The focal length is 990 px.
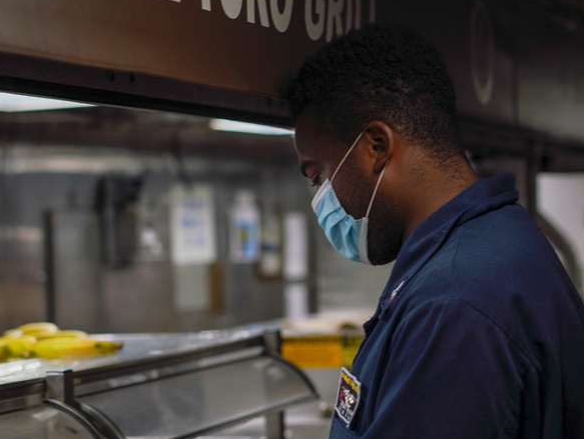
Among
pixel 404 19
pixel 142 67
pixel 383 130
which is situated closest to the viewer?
pixel 383 130

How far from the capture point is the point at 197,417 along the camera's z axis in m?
2.31

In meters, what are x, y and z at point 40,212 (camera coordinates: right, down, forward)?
(-1.33, -0.03, 5.35)

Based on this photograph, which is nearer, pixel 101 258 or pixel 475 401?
pixel 475 401

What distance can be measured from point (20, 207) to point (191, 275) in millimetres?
1466

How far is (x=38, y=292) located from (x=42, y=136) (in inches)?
32.9

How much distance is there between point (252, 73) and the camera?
2.11 meters

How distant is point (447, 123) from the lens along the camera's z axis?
148 centimetres

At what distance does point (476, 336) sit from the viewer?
4.04 feet

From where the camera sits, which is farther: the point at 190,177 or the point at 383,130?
the point at 190,177

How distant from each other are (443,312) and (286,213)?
6.03m

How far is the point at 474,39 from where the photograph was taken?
3.20m

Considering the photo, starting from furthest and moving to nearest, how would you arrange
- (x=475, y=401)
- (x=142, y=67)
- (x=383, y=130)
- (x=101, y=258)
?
(x=101, y=258)
(x=142, y=67)
(x=383, y=130)
(x=475, y=401)

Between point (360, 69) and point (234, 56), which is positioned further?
point (234, 56)

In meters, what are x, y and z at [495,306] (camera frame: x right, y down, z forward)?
(0.26, 0.11, 1.25)

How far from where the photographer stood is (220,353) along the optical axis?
264cm

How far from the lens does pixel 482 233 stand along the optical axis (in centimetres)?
136

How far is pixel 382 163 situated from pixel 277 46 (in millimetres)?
818

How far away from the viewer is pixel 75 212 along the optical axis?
5560mm

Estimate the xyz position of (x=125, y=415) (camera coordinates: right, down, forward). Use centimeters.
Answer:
(-36, 42, 213)

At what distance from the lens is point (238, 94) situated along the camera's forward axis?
2241mm

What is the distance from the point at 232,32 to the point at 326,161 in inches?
24.6

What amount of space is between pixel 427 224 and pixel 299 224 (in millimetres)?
5947
